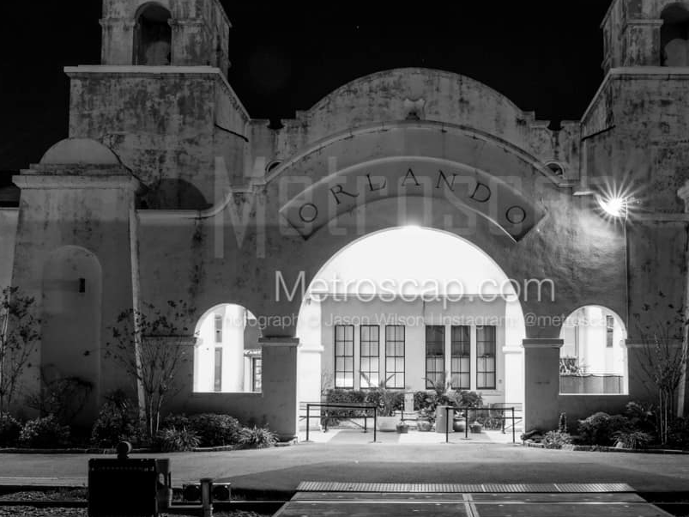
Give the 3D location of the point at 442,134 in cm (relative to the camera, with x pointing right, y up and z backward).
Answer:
(216, 274, -2285)

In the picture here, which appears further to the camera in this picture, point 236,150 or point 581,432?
point 236,150

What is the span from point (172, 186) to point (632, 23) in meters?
12.5

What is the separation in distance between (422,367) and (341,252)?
870 cm

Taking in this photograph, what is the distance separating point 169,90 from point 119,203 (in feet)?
19.0

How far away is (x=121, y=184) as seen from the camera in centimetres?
2263

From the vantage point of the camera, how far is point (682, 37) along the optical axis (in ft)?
91.9

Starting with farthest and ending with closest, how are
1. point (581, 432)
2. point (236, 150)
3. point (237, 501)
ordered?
1. point (236, 150)
2. point (581, 432)
3. point (237, 501)

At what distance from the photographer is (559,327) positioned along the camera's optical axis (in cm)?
2262

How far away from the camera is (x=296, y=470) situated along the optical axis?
16.5 m

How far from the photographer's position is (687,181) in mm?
22502

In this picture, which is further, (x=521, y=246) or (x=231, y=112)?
(x=231, y=112)

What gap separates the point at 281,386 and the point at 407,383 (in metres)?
8.84

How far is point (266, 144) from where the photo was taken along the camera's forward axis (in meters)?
31.0

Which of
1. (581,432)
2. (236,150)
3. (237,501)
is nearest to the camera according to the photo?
(237,501)

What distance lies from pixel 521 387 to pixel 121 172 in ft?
37.7

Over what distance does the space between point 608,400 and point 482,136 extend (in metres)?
6.36

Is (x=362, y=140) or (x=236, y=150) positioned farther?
(x=236, y=150)

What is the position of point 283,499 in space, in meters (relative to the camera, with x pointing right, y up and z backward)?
(-0.80, -3.19, -13.93)

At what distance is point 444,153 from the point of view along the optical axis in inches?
897

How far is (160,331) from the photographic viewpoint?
2277 centimetres

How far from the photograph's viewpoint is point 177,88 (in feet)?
90.0

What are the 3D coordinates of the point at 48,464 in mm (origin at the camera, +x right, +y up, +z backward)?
(-5090, -3542, -18378)
